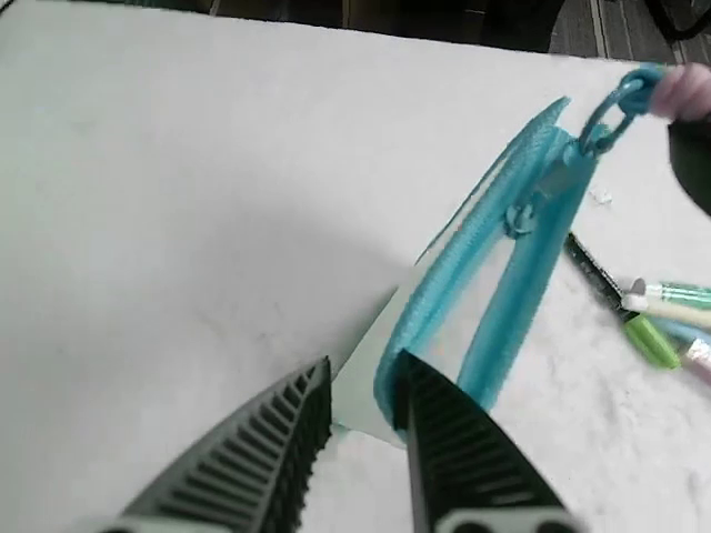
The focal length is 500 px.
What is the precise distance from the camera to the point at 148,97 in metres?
0.34

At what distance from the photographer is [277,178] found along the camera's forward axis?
33.0 cm

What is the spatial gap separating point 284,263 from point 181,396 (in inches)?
3.85

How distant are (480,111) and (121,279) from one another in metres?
0.26

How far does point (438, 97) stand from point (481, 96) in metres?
0.03

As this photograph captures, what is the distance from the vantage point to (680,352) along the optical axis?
30.1 centimetres

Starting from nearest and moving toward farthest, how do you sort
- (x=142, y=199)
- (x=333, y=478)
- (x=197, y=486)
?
1. (x=197, y=486)
2. (x=333, y=478)
3. (x=142, y=199)

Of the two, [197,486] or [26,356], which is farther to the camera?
[26,356]

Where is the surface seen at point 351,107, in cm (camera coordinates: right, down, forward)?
(-0.3, -11.1, 34.8)

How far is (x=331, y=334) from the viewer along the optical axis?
301 millimetres

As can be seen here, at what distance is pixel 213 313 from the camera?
303 millimetres

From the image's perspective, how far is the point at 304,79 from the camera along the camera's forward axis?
35.3 cm

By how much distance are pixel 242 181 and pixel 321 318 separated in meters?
0.10

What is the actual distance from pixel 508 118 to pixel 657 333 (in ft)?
0.55

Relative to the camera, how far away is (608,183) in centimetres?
33.5

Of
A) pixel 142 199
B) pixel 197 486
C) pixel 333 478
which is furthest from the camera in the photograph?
pixel 142 199

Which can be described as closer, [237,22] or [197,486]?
[197,486]

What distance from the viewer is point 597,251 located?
321mm

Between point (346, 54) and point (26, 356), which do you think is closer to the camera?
point (26, 356)

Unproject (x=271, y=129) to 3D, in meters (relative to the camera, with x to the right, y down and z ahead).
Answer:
(-0.058, -0.094, 0.341)

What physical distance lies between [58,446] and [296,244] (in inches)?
6.91

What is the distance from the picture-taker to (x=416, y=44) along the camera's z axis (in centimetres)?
36.4

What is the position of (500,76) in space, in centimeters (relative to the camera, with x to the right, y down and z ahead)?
(10.3, -13.6, 35.9)
